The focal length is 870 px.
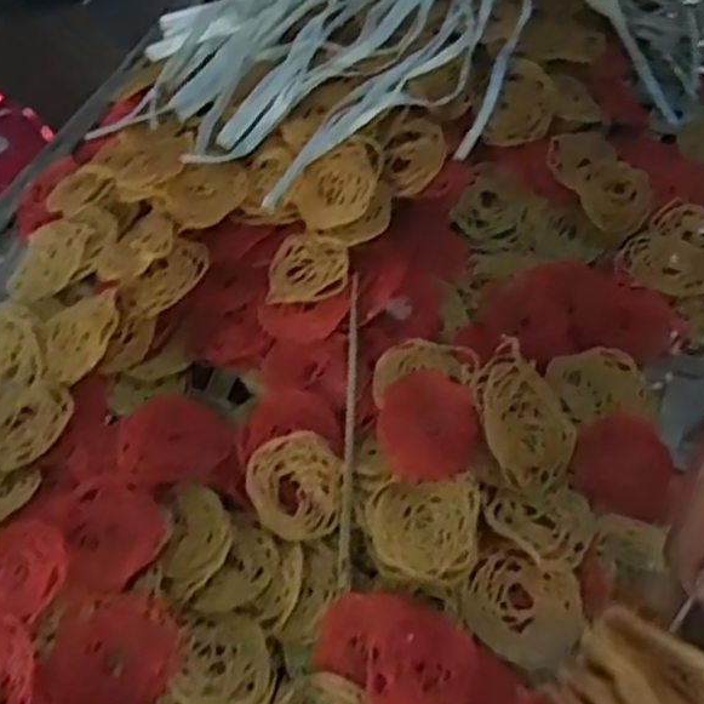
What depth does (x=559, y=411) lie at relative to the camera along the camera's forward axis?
1.832ft

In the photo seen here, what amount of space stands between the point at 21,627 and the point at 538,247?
42.6 centimetres

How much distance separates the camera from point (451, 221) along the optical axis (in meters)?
0.643

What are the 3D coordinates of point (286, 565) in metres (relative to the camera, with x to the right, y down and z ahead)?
(-0.037, 0.121, 0.513)

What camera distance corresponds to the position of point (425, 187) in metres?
0.605

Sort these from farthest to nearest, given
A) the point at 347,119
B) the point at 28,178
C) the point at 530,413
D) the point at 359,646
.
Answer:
1. the point at 28,178
2. the point at 347,119
3. the point at 530,413
4. the point at 359,646

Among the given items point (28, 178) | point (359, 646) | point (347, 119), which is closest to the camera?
point (359, 646)

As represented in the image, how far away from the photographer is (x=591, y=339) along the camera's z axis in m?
0.588

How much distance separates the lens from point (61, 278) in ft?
2.118

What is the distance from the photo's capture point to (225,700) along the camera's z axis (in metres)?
0.471

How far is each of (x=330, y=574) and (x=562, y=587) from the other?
13.1cm

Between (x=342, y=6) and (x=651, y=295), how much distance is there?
0.324 meters

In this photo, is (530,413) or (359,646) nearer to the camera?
(359,646)

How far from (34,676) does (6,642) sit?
0.023 metres

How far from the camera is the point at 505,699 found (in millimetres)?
467

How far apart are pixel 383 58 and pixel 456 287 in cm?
18.1

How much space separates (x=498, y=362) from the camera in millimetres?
553

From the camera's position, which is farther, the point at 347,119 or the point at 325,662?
the point at 347,119

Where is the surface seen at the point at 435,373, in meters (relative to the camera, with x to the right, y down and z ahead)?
(0.052, 0.012, 0.543)

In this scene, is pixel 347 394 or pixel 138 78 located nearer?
pixel 347 394

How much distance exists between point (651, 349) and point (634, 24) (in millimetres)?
323

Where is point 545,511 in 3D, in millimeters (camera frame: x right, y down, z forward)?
(114, 92, 522)

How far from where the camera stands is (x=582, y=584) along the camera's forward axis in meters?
0.508
